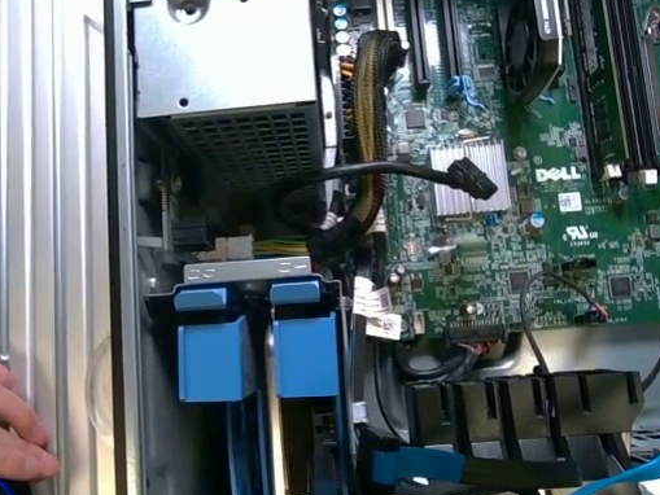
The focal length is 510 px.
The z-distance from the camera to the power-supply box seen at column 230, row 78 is 180 mm.
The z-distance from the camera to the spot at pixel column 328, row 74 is 327 mm.
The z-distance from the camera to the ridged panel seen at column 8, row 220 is 353 mm.
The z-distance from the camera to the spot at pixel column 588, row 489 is 184 mm.
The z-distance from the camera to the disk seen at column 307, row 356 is 172 mm.
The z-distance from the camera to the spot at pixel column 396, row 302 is 312 mm.
